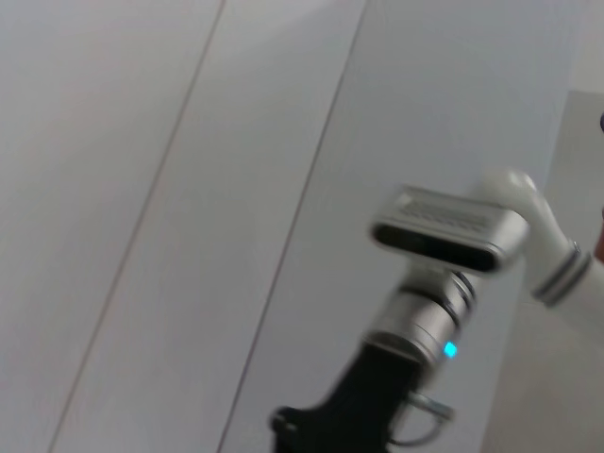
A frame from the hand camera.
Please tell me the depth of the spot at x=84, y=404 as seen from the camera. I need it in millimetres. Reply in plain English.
Roughly 589 millimetres from the viewpoint.
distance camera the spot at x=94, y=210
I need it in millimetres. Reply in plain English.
It's 553 millimetres away.
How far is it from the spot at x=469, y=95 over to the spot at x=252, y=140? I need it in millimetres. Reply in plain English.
Looks like 399 millimetres.
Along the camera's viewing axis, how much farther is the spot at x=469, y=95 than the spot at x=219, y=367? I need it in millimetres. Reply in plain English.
135 millimetres behind.
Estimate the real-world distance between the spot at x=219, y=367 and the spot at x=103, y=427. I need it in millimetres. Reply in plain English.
Roughly 221 millimetres in a straight line.
